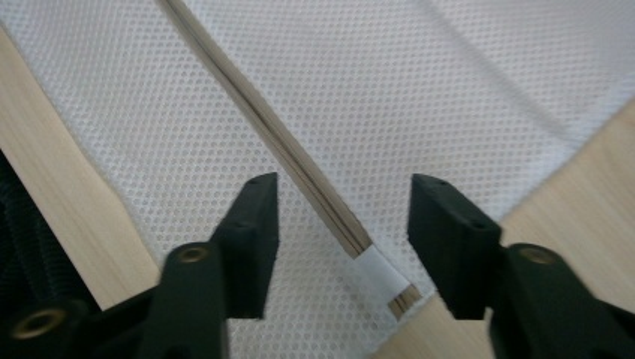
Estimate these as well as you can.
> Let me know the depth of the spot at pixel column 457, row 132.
165 mm
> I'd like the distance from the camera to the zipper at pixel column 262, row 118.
166 mm
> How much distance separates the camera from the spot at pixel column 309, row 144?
164 mm
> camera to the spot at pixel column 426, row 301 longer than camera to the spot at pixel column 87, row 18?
Nope
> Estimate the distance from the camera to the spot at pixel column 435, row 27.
176 mm
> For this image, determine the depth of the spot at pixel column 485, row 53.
174 mm
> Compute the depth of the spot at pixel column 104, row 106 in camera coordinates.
170 mm
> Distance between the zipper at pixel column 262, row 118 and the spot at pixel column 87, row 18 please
117 mm
